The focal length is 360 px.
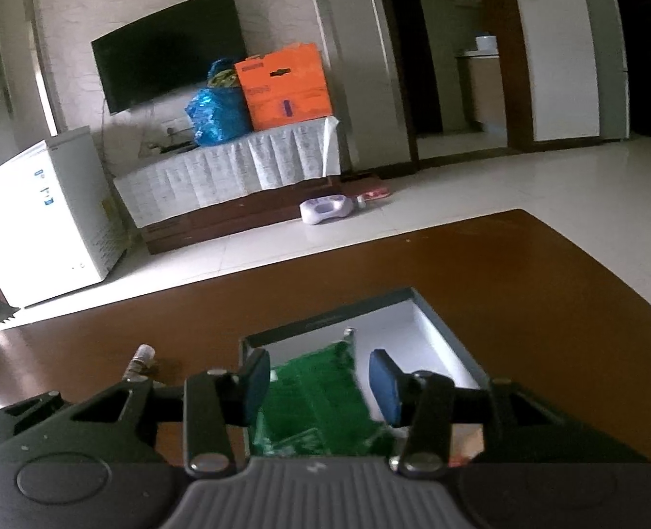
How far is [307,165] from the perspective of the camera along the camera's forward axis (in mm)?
1805

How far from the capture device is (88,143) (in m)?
1.79

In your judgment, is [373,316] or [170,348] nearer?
[373,316]

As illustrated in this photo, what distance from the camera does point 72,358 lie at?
41.9 cm

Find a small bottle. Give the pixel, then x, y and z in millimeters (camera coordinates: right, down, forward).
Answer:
(141, 360), at (-211, 110, 365)

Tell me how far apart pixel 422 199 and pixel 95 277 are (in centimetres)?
187.1

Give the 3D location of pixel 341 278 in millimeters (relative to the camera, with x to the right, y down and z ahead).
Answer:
(22, 18, 473)

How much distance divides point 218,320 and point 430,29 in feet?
11.65

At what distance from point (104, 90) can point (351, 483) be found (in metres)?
2.46

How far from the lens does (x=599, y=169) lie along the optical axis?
72.92 inches

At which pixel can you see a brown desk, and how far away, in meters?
(526, 277), 0.387 meters

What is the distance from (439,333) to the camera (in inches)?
11.95

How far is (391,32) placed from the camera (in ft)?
6.04

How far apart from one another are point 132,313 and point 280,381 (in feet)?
1.37

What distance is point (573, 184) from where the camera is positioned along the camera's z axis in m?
1.73

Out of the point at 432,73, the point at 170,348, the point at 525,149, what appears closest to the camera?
the point at 170,348

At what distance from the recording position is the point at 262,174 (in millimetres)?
1804

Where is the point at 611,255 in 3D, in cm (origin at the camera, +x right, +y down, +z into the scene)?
(115.7, -4.0, 110.6)

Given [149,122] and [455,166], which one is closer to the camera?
[149,122]
